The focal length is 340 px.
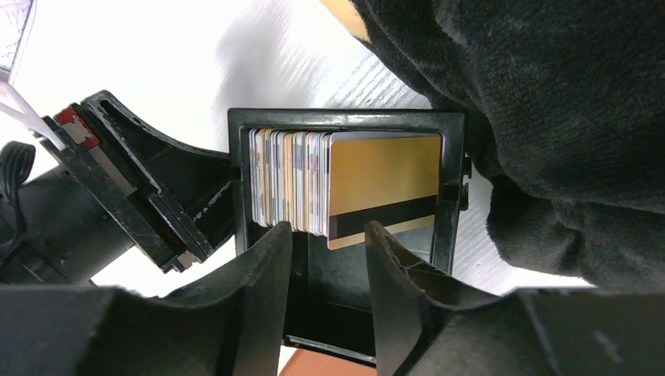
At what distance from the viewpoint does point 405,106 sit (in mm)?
222

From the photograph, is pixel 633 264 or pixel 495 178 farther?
pixel 495 178

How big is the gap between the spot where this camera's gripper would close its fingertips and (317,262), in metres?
0.124

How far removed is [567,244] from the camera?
174 mm

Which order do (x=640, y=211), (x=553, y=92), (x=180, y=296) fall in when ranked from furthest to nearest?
1. (x=640, y=211)
2. (x=553, y=92)
3. (x=180, y=296)

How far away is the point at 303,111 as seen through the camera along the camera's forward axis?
0.542ft

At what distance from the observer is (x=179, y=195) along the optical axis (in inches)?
7.46

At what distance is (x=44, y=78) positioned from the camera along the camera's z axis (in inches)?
13.57

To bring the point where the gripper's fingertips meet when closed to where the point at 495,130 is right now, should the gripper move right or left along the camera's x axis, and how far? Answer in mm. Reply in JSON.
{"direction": "right", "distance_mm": 63}

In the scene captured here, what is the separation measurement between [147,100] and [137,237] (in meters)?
0.182

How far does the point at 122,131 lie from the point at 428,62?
146 millimetres

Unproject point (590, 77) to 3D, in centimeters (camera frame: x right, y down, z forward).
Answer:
(6.4, -2.7, 8.3)

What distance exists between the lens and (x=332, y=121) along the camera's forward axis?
160mm

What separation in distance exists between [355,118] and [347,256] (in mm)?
130

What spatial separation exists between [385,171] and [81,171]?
0.137 meters

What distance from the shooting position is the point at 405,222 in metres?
0.171

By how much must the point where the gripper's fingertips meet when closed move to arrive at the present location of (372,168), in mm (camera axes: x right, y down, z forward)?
(21, -27, 9)

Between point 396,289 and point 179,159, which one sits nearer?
point 396,289

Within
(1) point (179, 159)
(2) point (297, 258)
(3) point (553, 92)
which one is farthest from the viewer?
(2) point (297, 258)

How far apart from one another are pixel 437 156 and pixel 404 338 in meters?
0.109

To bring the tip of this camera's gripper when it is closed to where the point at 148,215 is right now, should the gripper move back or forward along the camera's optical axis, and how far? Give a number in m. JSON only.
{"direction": "forward", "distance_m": 0.026}

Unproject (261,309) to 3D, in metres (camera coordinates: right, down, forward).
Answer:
(-0.017, 0.029, 0.083)

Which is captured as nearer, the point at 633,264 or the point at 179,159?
the point at 633,264

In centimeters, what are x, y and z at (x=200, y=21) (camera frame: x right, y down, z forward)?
(-10.2, -13.2, 26.4)

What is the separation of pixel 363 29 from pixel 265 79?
0.091 metres

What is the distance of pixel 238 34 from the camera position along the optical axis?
10.01 inches

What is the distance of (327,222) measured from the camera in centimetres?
16.4
